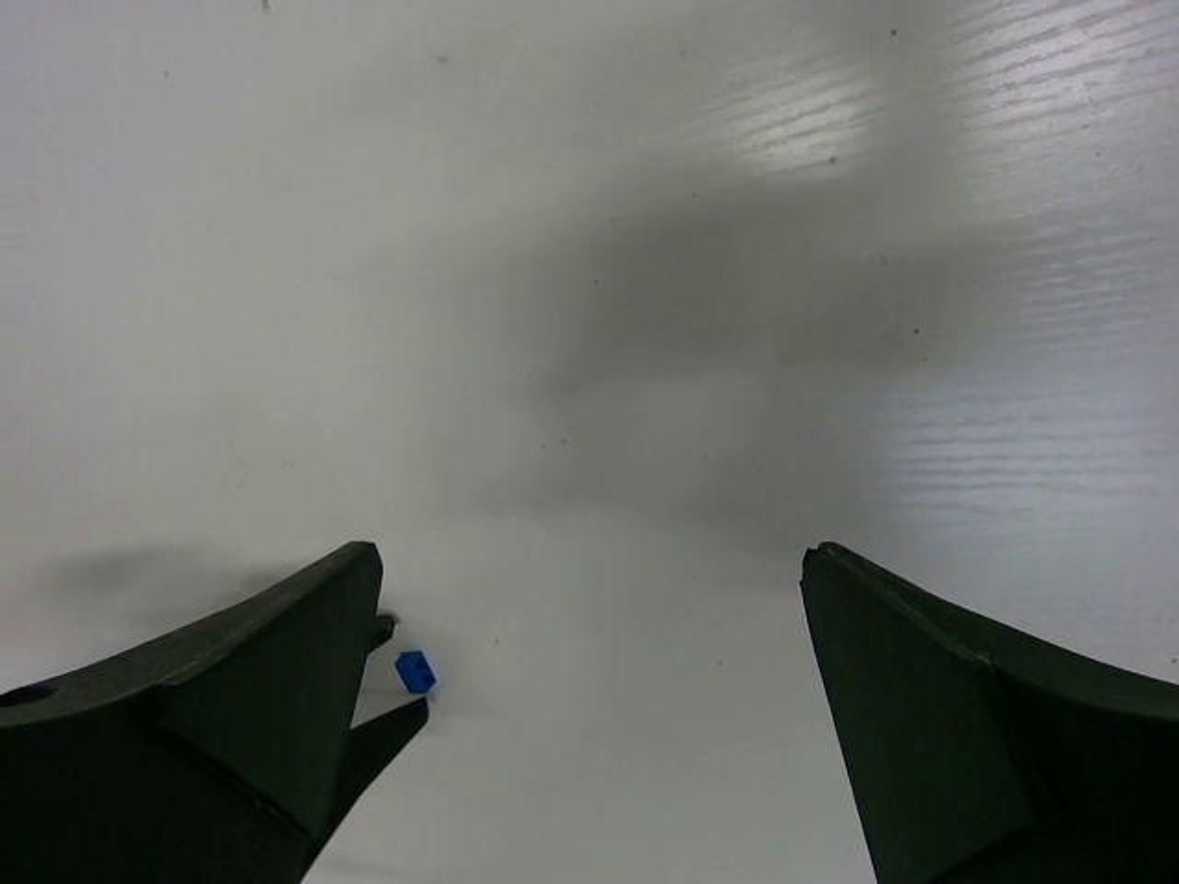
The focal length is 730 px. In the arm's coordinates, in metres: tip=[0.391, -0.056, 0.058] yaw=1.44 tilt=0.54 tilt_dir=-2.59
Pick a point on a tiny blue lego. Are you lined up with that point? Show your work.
Tiny blue lego: pixel (415, 671)
Spot straight below the gripper: (681, 422)
Offset right in the image ≈ -0.104 m
Offset up in the image ≈ -0.124 m
Image right, in the arm's axes = (cos(yaw), sin(yaw)) = (cos(1.44), sin(1.44)) = (0.130, 0.991)
Image up, in the arm's axes = (-sin(yaw), cos(yaw)) = (-0.991, 0.130)
Move = offset right * image right + offset up * image up = -0.104 * (0.130, 0.991) + (-0.124) * (-0.991, 0.130) = (0.109, -0.119) m
Goal = tip + move = (0.391, -0.056) + (0.109, -0.119) = (0.500, -0.175) m
Length of the move = sqrt(0.109^2 + (-0.119)^2) = 0.161 m
Lined up (within 0.02 m)? 0.161 >= 0.02, so no
